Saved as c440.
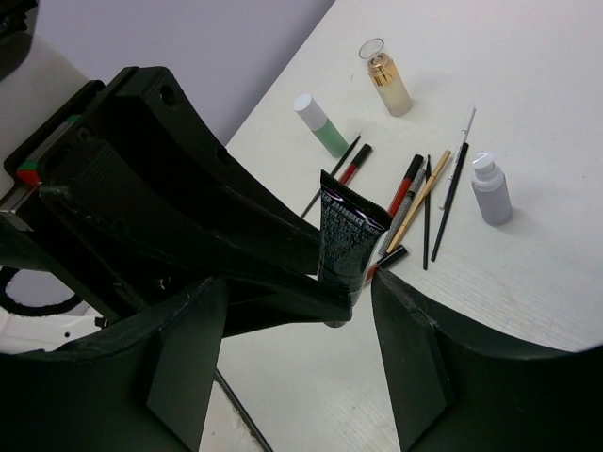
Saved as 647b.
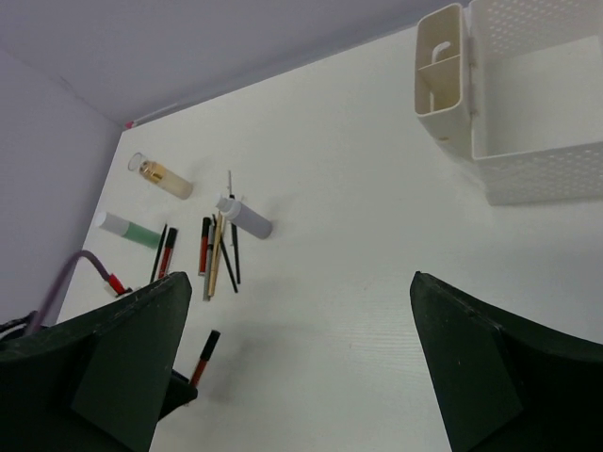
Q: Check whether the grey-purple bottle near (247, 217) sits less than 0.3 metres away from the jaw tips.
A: No.
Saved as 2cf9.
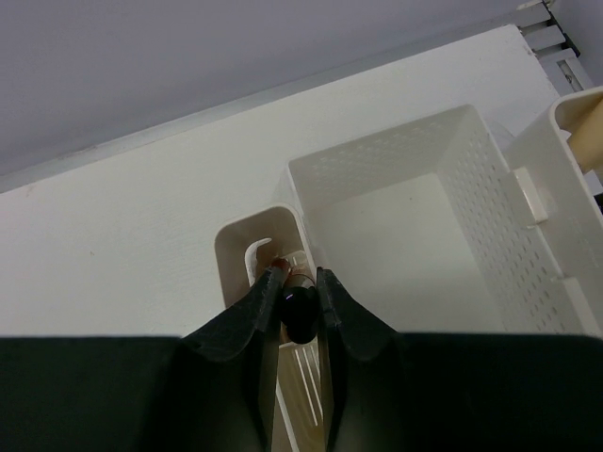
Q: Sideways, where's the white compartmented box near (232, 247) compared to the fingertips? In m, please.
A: left 0.033
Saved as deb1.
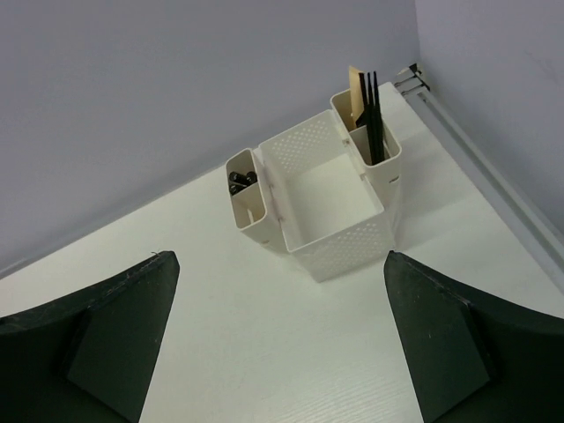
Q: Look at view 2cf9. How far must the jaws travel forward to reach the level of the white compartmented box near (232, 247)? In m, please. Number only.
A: 0.031
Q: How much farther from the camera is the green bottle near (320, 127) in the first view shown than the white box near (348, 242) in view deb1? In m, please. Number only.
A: 0.120
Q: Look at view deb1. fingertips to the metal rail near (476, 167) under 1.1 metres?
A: Yes.
